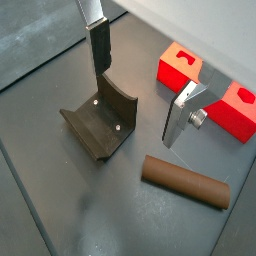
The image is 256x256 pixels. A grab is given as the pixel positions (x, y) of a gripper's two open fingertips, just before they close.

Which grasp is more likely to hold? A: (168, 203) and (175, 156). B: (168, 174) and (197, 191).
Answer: A

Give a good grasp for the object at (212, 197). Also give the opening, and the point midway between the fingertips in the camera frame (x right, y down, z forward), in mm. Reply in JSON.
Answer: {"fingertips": [[180, 201], [183, 165]], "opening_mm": 55, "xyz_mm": [106, 76, 288]}

